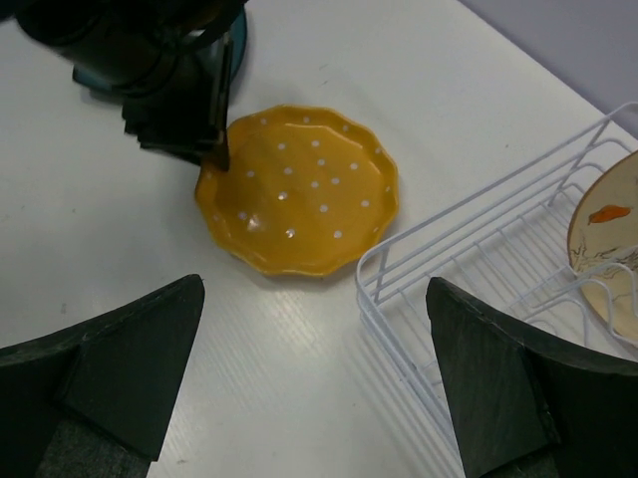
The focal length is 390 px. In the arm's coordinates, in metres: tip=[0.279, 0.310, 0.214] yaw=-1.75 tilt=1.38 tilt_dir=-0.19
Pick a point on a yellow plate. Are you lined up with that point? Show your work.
Yellow plate: at (299, 189)
Where the gripper would land, going straight down: (309, 375)
Gap right in the picture ≈ -0.016 m
Gap up in the picture ≈ 0.174 m
Picture right, in the arm's axes = (cos(yaw), sin(yaw)) = (cos(-1.75), sin(-1.75)) = (-0.178, -0.984)
Picture up, in the arm's axes = (-sin(yaw), cos(yaw)) = (0.984, -0.178)
Move = gap right × picture right + gap up × picture up = -0.016 × (-0.178, -0.984) + 0.174 × (0.984, -0.178) = (0.174, -0.015) m
Target = tip + move = (0.279, 0.310) + (0.174, -0.015) = (0.453, 0.295) m
Length of the move = √(0.174² + (-0.015)²) = 0.175 m
Lined up (within 0.02 m)? 0.175 ≥ 0.02, so no
